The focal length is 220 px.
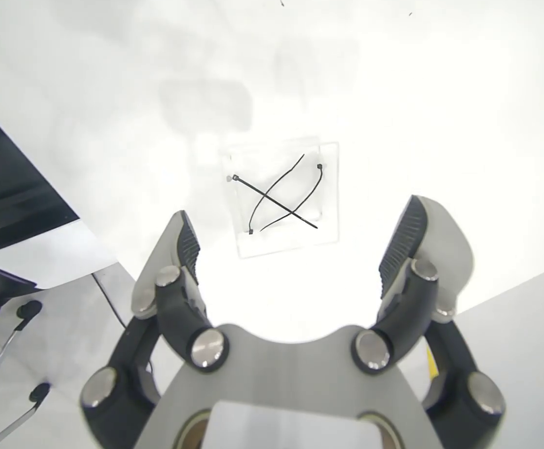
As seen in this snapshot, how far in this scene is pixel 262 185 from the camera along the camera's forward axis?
0.21 meters

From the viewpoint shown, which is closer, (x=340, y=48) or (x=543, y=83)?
(x=340, y=48)

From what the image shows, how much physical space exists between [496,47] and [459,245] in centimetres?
24.7

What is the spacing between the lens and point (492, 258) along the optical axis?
286mm

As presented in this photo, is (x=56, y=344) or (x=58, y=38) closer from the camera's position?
(x=58, y=38)

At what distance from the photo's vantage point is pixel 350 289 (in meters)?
0.29

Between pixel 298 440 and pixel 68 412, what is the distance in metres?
1.87

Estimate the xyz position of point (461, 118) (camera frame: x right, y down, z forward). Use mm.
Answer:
(199, -110, 195)

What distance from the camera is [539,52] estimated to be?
169mm

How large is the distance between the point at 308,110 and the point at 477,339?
2061mm

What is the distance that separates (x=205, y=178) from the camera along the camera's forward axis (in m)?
0.21

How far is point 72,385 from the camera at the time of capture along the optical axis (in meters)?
1.26

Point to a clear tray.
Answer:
(283, 247)

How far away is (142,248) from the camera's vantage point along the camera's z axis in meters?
0.23

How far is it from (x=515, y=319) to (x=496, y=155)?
1.97m

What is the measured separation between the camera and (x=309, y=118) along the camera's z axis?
0.19 meters

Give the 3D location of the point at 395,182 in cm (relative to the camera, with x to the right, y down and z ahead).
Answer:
(13.7, -4.7, 22.2)

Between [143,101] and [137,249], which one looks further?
[137,249]
